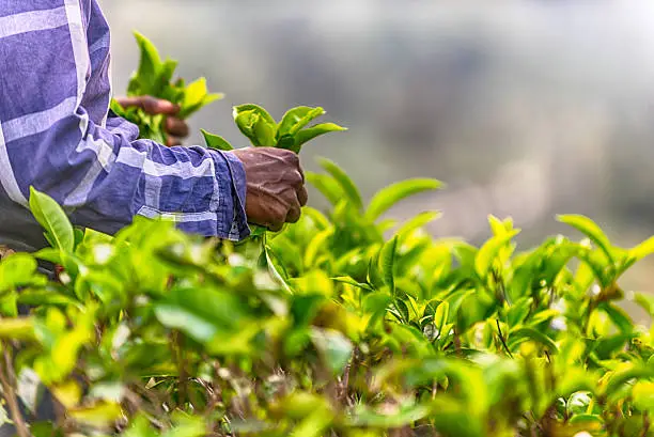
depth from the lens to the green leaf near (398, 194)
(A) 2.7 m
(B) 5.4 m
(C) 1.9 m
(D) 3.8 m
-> C
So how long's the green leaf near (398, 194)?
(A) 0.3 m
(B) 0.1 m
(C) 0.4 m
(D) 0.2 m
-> B
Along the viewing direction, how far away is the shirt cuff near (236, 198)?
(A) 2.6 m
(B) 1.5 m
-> B
